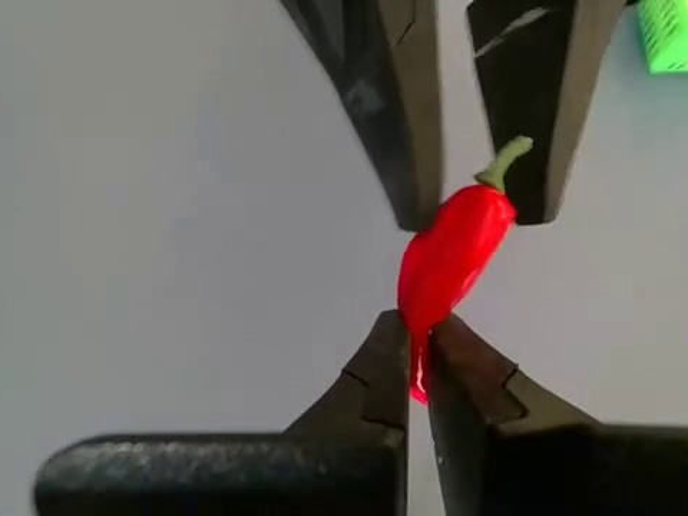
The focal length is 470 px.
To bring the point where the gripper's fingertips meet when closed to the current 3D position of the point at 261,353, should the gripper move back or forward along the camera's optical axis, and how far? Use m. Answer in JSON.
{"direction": "forward", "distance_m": 0.140}

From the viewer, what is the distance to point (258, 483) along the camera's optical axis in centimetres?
3.6

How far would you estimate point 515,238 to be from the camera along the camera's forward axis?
28.7 cm

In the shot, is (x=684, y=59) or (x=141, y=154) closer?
(x=141, y=154)

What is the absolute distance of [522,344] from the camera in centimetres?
25.9

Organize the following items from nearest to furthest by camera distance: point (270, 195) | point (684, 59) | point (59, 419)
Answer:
point (59, 419), point (270, 195), point (684, 59)

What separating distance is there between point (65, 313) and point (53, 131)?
0.122m

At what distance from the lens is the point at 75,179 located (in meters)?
0.281

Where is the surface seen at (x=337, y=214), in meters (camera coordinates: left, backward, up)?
(0.004, -0.284, 0.027)

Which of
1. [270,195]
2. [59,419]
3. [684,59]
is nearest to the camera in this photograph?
[59,419]

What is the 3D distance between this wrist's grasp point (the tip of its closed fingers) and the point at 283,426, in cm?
15.0

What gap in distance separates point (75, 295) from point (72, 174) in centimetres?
7.9

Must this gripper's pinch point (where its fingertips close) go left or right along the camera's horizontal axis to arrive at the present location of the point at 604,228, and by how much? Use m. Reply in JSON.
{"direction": "right", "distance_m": 0.156}

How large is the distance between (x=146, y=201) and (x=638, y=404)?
30.5cm

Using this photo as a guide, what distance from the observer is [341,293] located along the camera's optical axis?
265 millimetres

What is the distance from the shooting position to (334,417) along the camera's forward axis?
61 millimetres

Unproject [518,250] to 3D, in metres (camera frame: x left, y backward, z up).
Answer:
(-0.108, -0.284, 0.005)

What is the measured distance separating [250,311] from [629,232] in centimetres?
24.6

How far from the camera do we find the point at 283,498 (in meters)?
0.036

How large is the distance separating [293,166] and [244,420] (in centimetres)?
15.3

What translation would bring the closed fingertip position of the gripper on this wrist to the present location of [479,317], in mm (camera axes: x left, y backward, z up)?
(-64, -155, -16)

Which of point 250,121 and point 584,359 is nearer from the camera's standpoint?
point 584,359

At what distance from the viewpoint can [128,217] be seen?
27.5 cm

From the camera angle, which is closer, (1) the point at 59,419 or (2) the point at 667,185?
(1) the point at 59,419

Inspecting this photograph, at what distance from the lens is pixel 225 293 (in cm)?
26.1

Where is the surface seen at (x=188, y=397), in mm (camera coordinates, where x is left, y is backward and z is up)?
(79, -238, -71)

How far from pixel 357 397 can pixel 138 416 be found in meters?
0.205
